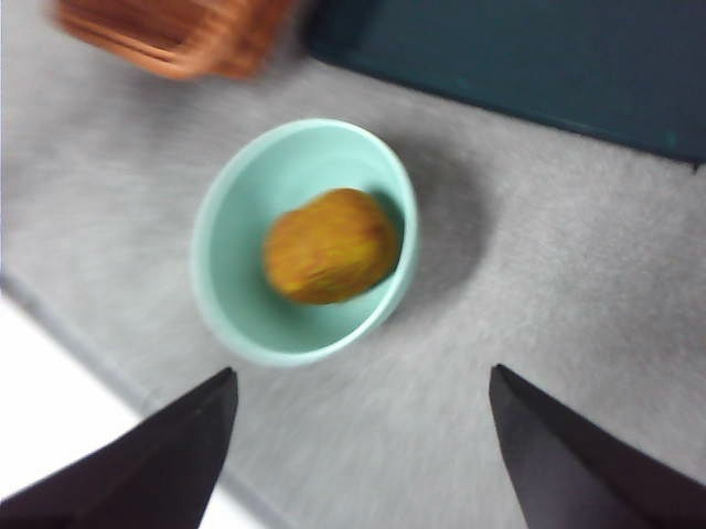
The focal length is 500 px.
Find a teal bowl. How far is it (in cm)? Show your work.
Position in the image: (305, 159)
Edge pixels: (196, 294), (412, 186)
Apparent size = √((412 - 196)² + (294 - 186)²) = 241 px
Physical size ≈ 12.4 cm
Distance = focal length · physical size / apparent size = 500 · 12.4 / 241 = 25.7 cm
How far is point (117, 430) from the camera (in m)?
0.331
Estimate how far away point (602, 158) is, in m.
0.245
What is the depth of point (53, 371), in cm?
36.6
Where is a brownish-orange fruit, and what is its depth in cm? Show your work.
Position in the image: (329, 248)
Edge pixels: (268, 280), (388, 220)
Apparent size = √((388 - 268)² + (280 - 220)²) = 134 px
Physical size ≈ 7.0 cm
Distance = focal length · physical size / apparent size = 500 · 7.0 / 134 = 26.1 cm
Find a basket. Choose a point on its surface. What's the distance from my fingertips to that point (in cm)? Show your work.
Where the fingertips would meet: at (365, 382), depth ≈ 12.3 cm
Basket: at (178, 39), depth ≈ 38.0 cm
Forward = object depth - fingertip depth = 38.0 - 12.3 = 25.7 cm
Right of the fingertips ≈ -14.0 cm
Down from the fingertips ≈ -20.0 cm
Straight-line distance = √(forward² + right² + down²) = √(25.7² + (-14.0)² + (-20.0)²) = 35.4 cm
